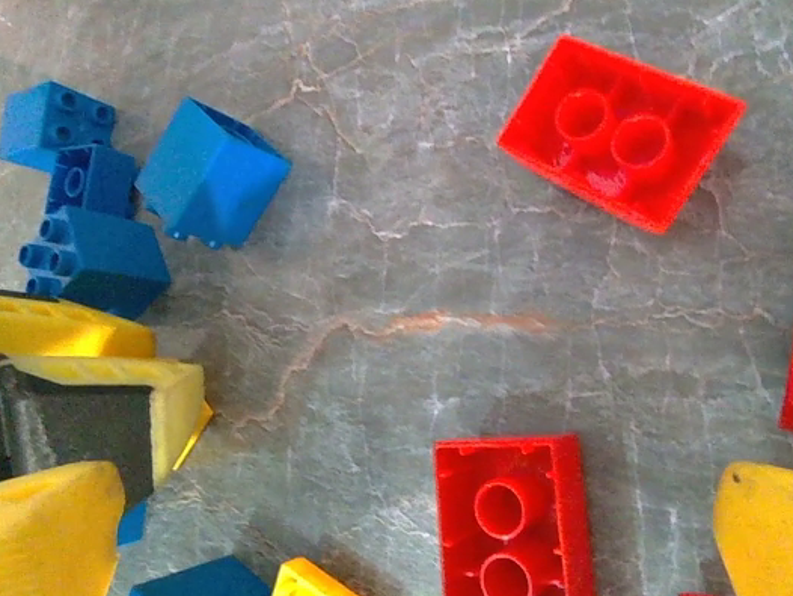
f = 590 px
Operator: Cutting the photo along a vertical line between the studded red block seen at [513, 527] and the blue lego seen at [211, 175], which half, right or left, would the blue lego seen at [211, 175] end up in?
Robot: left
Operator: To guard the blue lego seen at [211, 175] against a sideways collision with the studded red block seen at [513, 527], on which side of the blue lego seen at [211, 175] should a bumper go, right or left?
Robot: right
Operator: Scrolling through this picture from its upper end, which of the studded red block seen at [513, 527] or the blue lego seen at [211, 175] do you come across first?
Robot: the blue lego
